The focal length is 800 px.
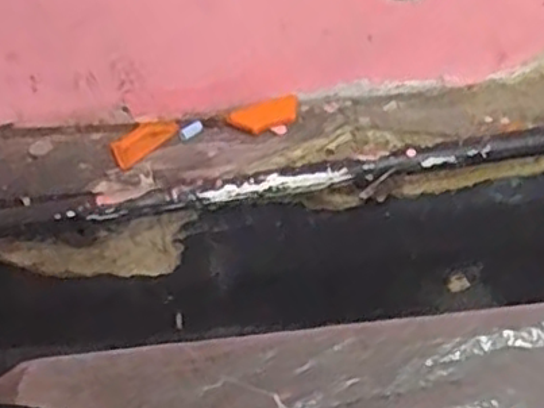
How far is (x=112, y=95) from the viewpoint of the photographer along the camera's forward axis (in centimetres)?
81.3

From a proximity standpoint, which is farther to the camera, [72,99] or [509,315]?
[72,99]

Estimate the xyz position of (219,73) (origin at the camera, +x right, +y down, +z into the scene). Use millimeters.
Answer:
(-52, -127, 801)

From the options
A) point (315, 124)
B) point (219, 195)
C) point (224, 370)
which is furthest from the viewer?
point (315, 124)

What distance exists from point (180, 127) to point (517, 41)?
1.110 ft

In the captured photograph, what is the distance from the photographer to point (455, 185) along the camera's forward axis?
0.758m

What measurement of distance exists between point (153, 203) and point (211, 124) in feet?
0.390

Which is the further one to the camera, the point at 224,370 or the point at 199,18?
the point at 199,18

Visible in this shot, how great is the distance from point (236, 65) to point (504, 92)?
0.871ft

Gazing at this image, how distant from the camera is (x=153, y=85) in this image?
811 mm

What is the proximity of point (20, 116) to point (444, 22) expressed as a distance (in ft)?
1.424

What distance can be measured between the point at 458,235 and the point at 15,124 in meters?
0.464

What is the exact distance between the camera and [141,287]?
821 millimetres

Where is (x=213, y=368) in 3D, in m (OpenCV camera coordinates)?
(-0.031, 0.087, 0.415)

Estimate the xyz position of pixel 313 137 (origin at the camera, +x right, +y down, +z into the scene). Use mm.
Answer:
(41, -64, 791)

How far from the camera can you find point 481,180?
2.486ft

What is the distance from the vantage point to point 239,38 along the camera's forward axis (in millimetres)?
775

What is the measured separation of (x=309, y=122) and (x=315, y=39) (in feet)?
0.259

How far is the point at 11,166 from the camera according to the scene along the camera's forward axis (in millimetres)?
785

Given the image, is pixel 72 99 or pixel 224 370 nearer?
pixel 224 370

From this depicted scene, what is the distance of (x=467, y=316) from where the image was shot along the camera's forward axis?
420mm

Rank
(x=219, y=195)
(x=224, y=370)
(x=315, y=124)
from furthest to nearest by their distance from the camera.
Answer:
(x=315, y=124) > (x=219, y=195) > (x=224, y=370)

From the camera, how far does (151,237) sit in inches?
31.40
